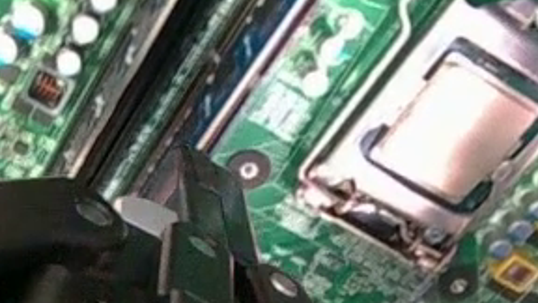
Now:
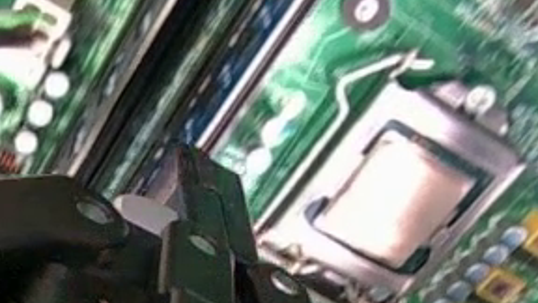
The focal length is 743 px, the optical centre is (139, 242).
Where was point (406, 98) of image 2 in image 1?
[473, 15]
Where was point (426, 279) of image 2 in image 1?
[484, 219]
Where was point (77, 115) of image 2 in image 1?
[123, 34]
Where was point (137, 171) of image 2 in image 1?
[185, 97]
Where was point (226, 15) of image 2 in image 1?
out of view
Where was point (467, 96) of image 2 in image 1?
out of view
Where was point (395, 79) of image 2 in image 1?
out of view
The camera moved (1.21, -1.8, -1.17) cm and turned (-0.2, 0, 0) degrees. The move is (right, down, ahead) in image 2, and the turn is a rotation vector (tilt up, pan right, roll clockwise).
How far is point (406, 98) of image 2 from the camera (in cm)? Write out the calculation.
Same point in image 1: (473, 15)
Lens distortion: small
Without the rotation = (473, 15) rotated by (0.2, 0, 0) degrees = (473, 12)
Disparity in y = 12 − 98 = -86 px
Pixels from centre = 12 − 242 = -230 px
Depth = (focal length × move down − pixels from centre × move ahead) / disparity = (743 × (-1.8) − (-230) × (-1.17)) / (-86) = (-1337.4 − 269.1) / (-86) = -1606.5 / (-86) = 18.7 cm
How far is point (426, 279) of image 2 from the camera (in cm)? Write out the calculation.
Same point in image 1: (484, 219)
Lens distortion: small
Without the rotation = (484, 219) rotated by (0.2, 0, 0) degrees = (484, 216)
Disparity in y = 216 − 279 = -63 px
Pixels from centre = 216 − 242 = -26 px
Depth = (focal length × move down − pixels from centre × move ahead) / disparity = (743 × (-1.8) − (-26) × (-1.17)) / (-63) = (-1337.4 − 30.42) / (-63) = -1367.82 / (-63) = 21.7 cm
